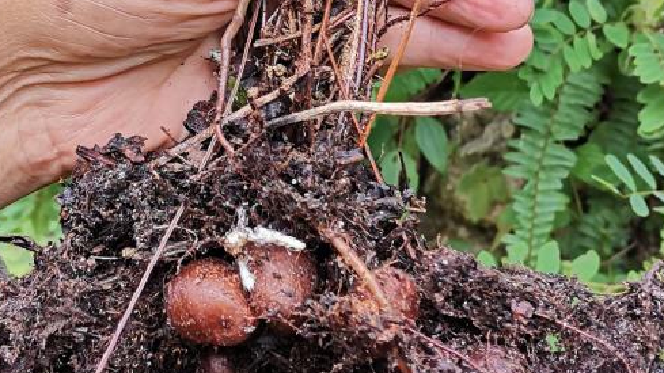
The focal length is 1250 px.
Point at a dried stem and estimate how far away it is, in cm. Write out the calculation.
Pixel: (387, 109)
Edges: (270, 121), (488, 103)
Size in pixels = √((488 − 270)² + (121 − 103)²) = 219 px
True size ≈ 5.6 cm
Distance from the camera = focal length × true size ÷ size in pixels = 1250 × 5.6 ÷ 219 = 32.0 cm
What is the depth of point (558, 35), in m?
0.492
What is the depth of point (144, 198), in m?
0.320
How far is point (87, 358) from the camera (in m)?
0.308
